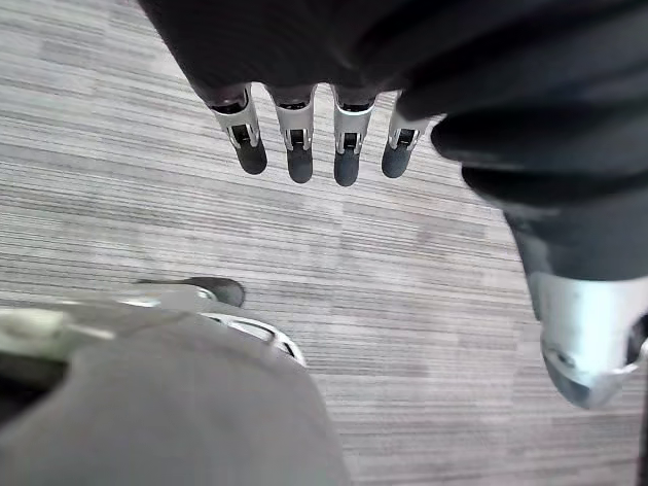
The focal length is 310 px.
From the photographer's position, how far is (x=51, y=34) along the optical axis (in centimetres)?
53.0

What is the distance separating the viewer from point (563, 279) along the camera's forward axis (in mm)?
78

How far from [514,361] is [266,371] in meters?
0.770

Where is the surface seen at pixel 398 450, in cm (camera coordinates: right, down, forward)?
(15.4, 42.6, 62.7)

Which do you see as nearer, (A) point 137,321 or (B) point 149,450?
(B) point 149,450

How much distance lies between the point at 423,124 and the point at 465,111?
5.6 centimetres

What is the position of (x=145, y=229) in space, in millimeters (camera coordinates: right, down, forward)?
(-301, -23, 544)

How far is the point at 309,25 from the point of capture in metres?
0.063

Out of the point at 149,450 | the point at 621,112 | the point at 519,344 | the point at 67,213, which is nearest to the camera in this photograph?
the point at 621,112

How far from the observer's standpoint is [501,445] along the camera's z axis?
27.28 inches

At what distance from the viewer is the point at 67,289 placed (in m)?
0.512

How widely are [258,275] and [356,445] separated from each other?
0.386 meters

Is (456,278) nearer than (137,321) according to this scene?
No

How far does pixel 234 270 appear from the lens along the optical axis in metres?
0.573

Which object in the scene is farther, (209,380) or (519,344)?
(519,344)

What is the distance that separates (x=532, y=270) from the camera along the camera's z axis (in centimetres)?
8.4

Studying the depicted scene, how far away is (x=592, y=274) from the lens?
0.236 ft

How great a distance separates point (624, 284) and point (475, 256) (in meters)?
0.687

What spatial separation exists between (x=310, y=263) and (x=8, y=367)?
0.518 metres

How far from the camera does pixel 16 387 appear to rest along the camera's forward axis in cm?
9.1

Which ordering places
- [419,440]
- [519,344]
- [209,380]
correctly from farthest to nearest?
1. [519,344]
2. [419,440]
3. [209,380]

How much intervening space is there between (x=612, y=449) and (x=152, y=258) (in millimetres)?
1199

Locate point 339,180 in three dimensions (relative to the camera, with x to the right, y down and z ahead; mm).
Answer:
(9, -35, 179)
